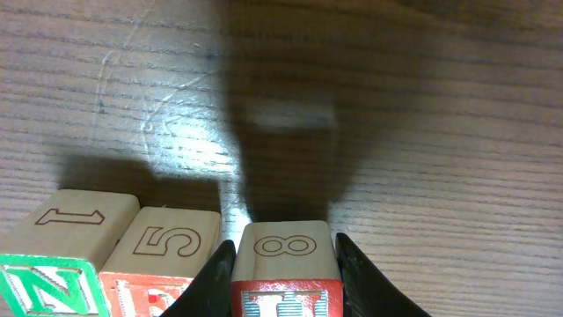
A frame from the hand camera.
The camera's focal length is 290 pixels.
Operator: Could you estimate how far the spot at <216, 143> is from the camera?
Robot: 9.5 cm
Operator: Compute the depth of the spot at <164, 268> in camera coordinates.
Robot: 8.3 cm
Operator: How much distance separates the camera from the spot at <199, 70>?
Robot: 8.4 cm
